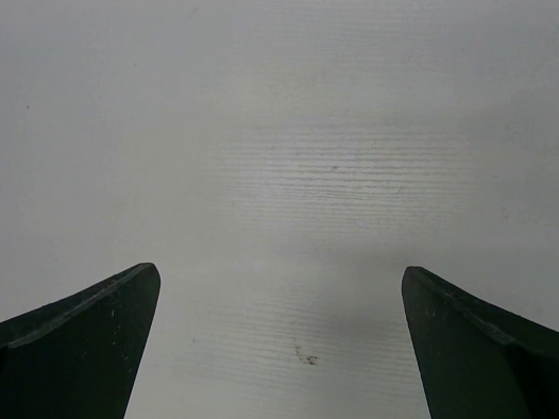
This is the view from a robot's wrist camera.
The range from the camera to the surface at (397, 286) is 0.266 m.
From the viewpoint of this photo, the surface at (175, 57) is 0.306 m away.
Straight-line distance, the surface at (359, 38) to the surface at (311, 349): 0.210 m.
A straight line from the surface at (315, 224) to the surface at (175, 57) would be 0.157 m long.
The photo places the surface at (145, 352) at a depth of 0.302 m.
In the comparison between the surface at (107, 378) and the surface at (359, 38), the closer to the camera is the surface at (107, 378).
